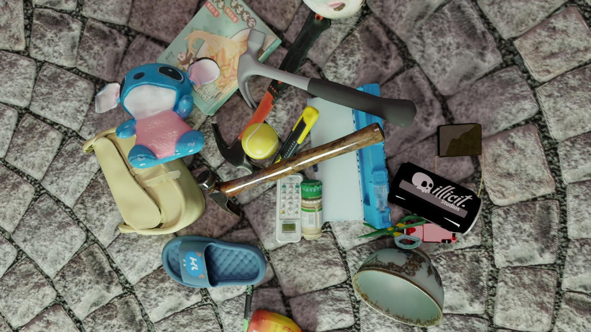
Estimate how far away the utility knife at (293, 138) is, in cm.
79.0
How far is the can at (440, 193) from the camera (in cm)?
73.9
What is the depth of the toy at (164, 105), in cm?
73.6
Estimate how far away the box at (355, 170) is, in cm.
75.5
